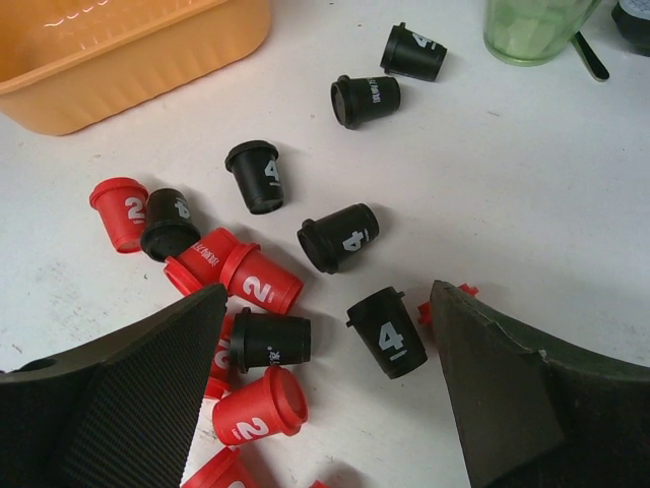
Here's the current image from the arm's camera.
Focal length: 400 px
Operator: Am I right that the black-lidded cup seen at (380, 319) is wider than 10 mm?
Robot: yes
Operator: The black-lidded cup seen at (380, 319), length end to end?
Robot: It measures roughly 43 mm.
